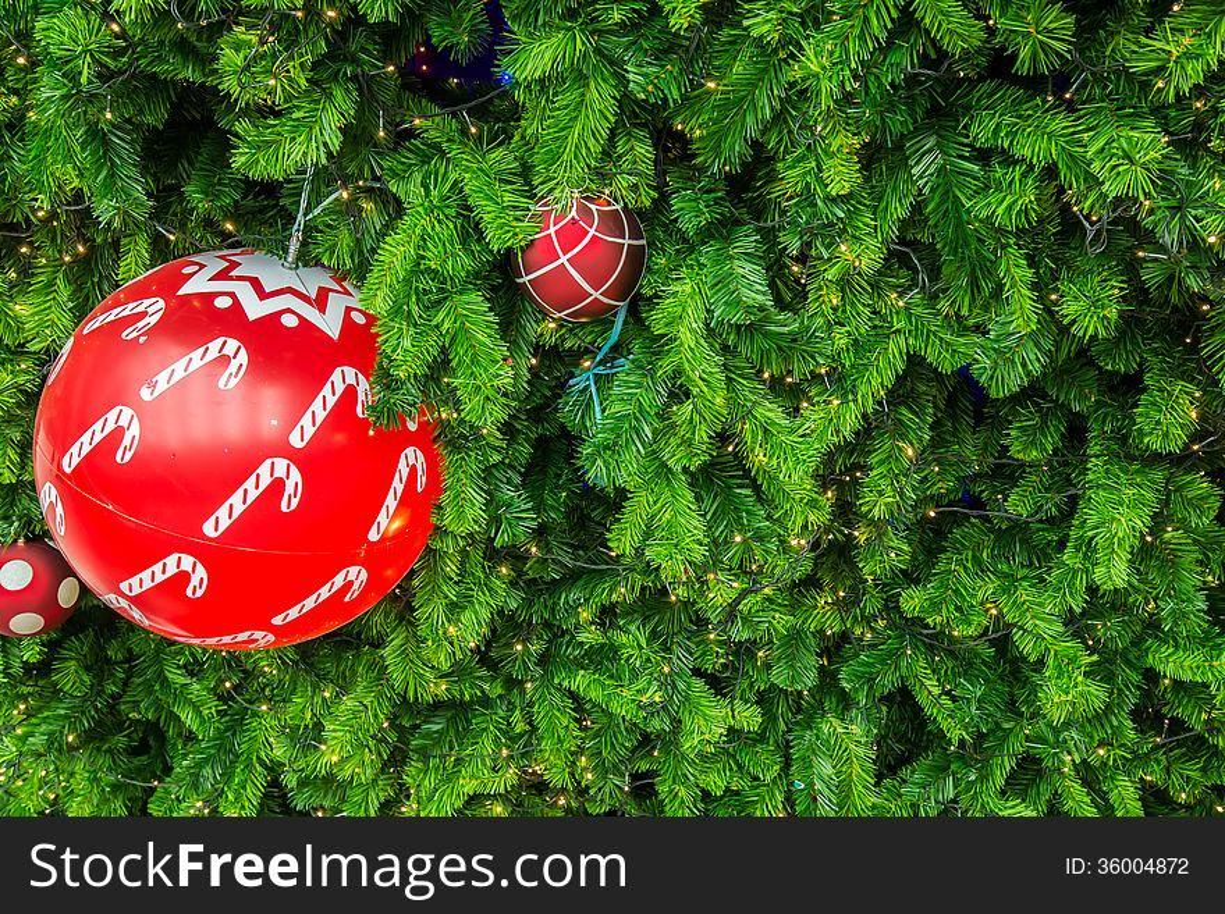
When you look at this picture and think about how far things are from the camera, which would you say is nearer, point <764, 0> or point <1168, 561>?
Looks like point <764, 0>.
What's the z-distance of the blue ribbon from the camera? Use centimetres.
Somewhere near 79.9 cm.
I need to know which of point <833, 214> and point <155, 675> is farther from the camera.
Point <155, 675> is farther.
Now find how far point <155, 675> is from the blue ribbon at <599, 365>. Use centimetres.
It's about 52.3 cm.
